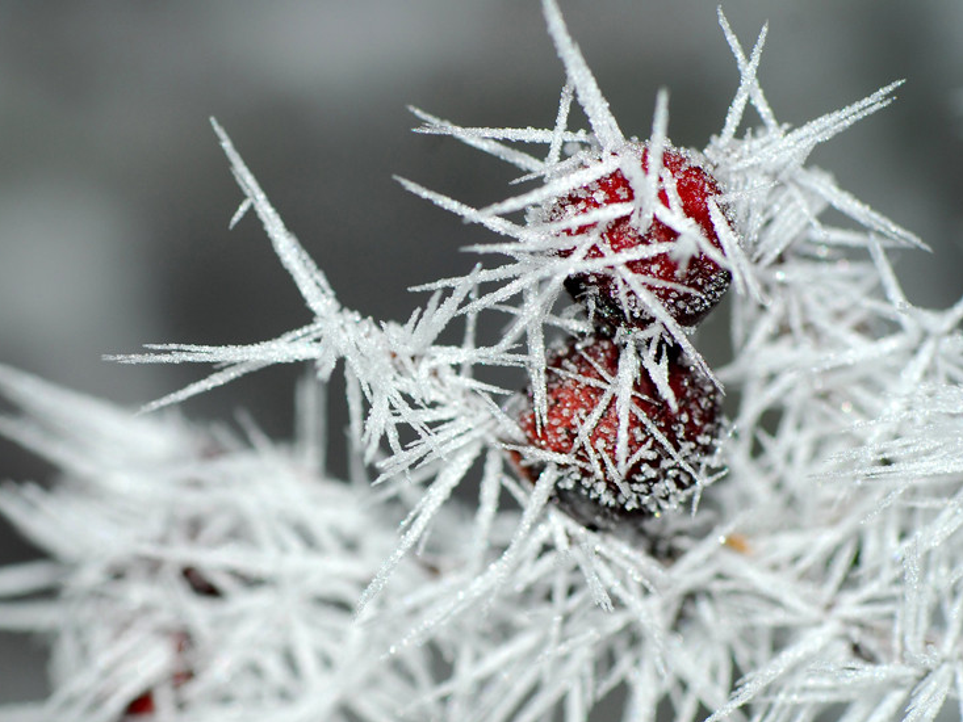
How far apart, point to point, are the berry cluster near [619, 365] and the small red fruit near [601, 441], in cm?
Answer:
0.4 cm
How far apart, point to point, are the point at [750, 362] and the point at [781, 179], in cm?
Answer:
1.5 cm
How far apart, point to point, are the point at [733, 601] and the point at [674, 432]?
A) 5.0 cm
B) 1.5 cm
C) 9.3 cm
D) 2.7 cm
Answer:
B
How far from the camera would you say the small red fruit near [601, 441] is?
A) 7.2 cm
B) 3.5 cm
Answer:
A
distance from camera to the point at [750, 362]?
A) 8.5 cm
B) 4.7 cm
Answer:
A
